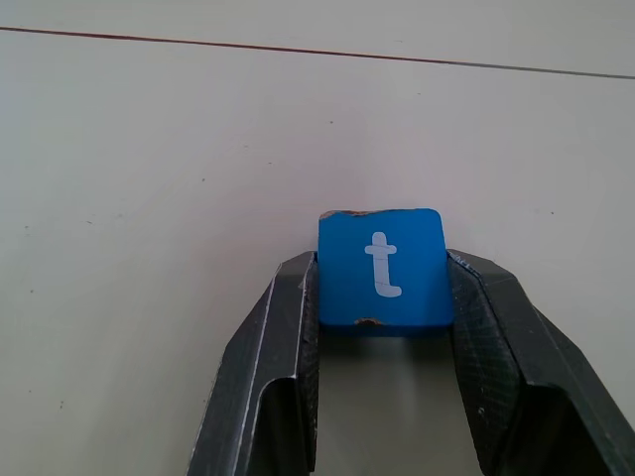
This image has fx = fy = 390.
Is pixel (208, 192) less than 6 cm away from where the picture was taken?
Nope
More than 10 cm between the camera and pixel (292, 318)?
Nope
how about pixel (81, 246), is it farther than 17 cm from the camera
Nope
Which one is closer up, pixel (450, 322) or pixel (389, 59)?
Pixel (450, 322)
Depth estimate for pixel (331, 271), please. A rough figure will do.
10 cm
